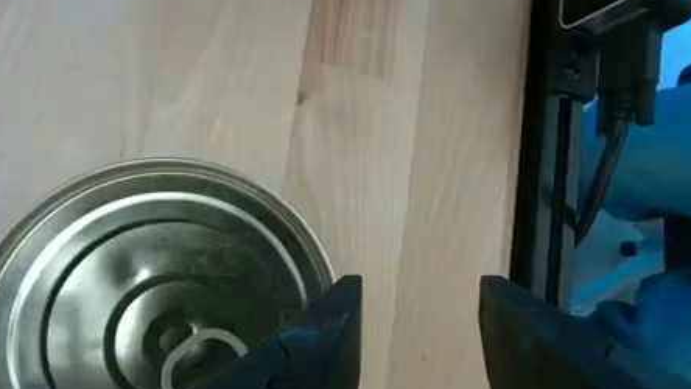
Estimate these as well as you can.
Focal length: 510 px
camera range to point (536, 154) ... 20.8cm
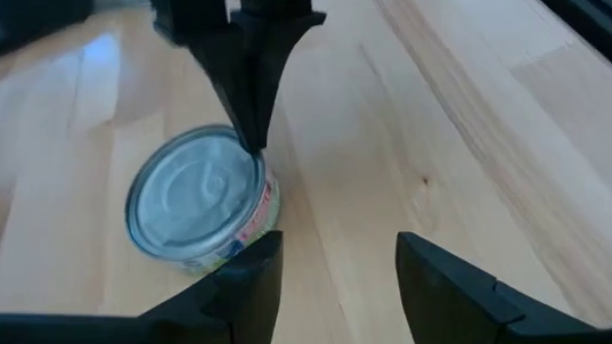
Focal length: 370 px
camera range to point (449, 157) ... 20.4cm
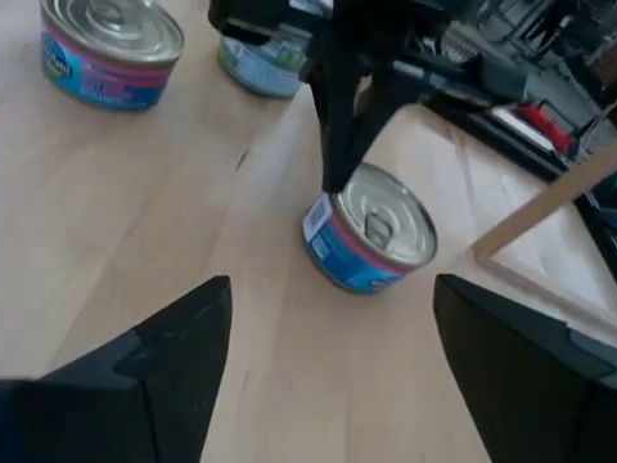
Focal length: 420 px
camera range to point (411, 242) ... 27.4cm
